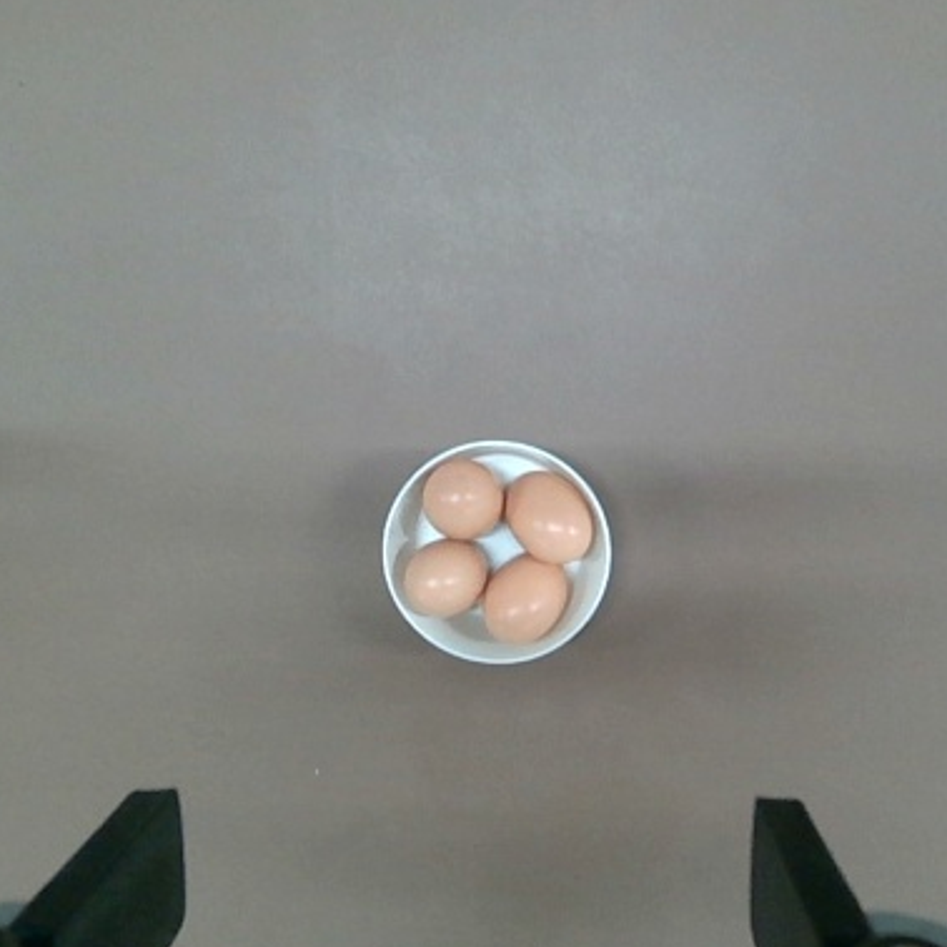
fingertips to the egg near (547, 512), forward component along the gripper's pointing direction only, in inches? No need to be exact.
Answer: around 13in
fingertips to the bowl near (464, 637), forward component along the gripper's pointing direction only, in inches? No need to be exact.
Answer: around 14in
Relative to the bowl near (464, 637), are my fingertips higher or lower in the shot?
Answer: lower
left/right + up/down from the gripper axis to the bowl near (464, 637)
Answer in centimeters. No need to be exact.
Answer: 3cm to the left; 7cm down
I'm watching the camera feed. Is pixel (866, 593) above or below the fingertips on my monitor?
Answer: above
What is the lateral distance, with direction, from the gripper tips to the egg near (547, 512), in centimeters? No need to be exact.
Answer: 2cm to the right
